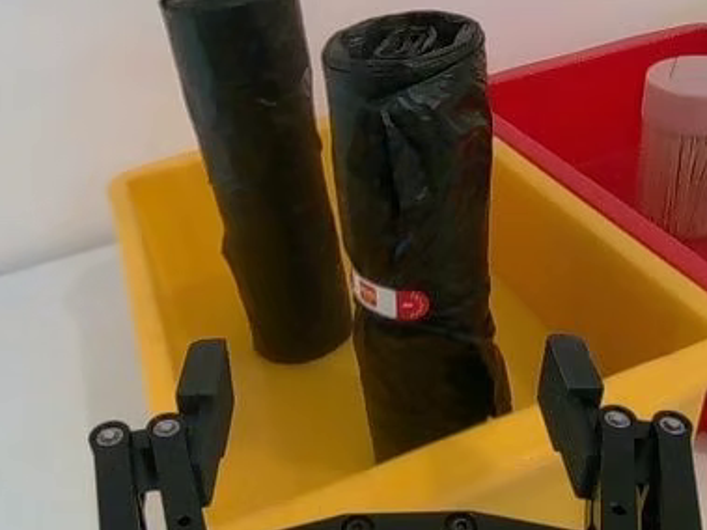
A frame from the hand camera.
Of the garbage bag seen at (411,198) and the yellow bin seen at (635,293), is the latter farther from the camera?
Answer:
Yep
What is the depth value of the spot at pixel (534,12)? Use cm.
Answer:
48.0 cm
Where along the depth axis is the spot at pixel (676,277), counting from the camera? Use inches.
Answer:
9.4 in
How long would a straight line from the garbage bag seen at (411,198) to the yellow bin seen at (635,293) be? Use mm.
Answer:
109 mm
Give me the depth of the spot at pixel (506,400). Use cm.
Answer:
24.4 cm
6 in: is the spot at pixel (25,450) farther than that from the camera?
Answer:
Yep
